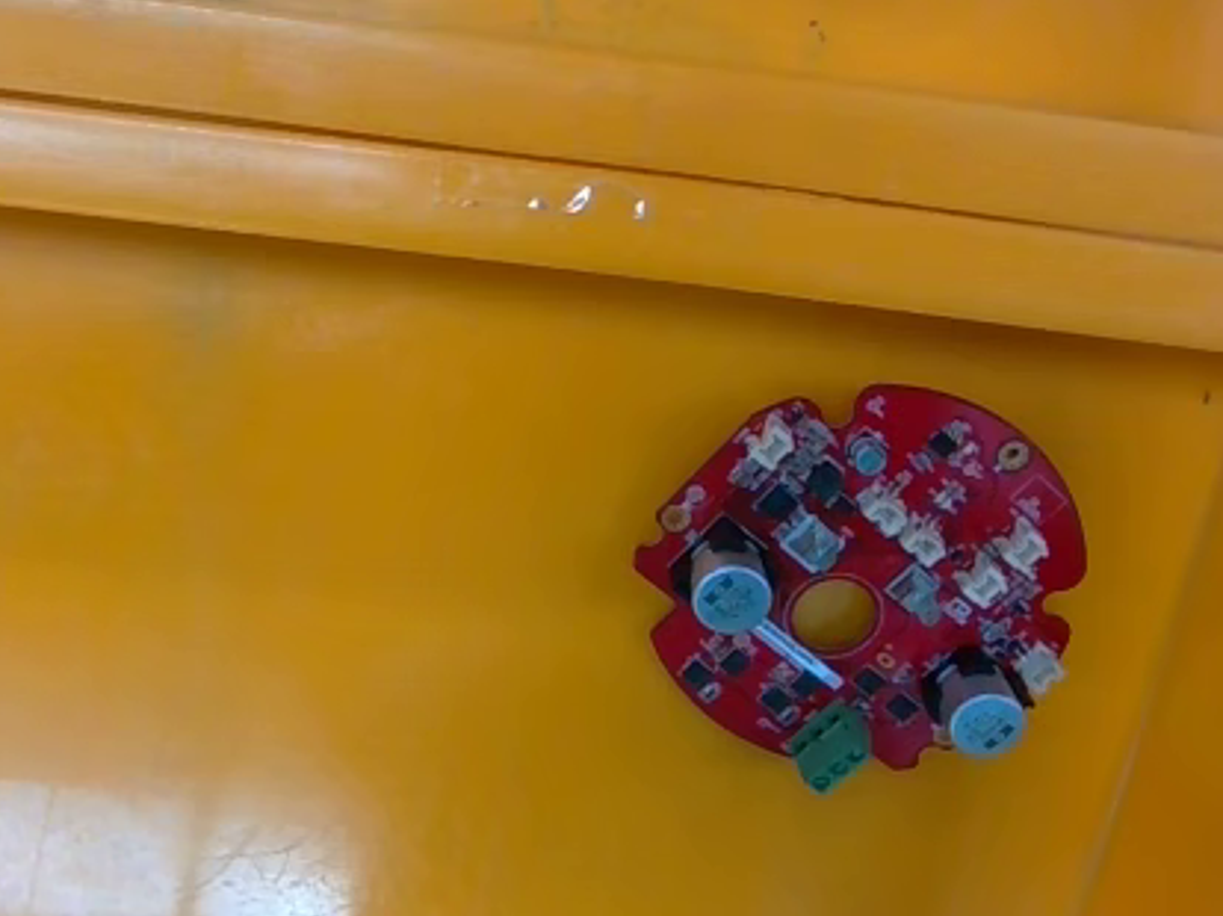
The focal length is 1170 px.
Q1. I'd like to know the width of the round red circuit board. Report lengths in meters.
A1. 0.091 m

